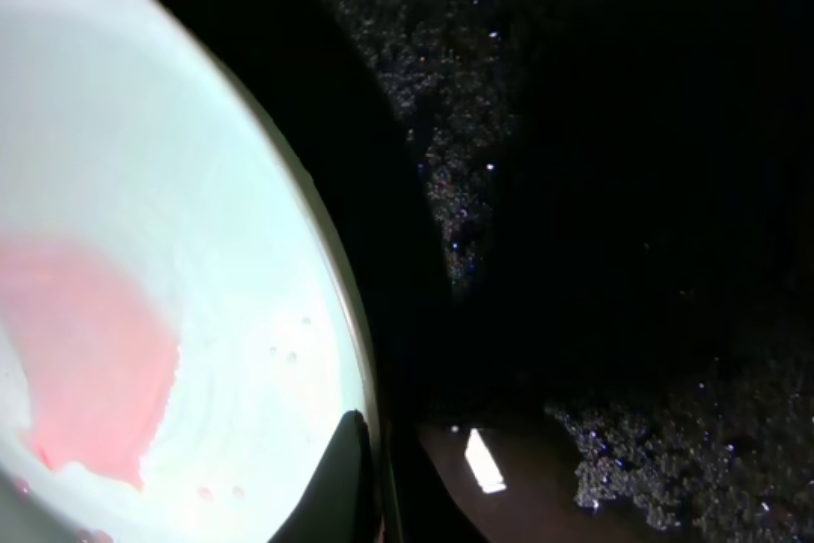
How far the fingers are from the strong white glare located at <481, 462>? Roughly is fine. Something like 1 in.
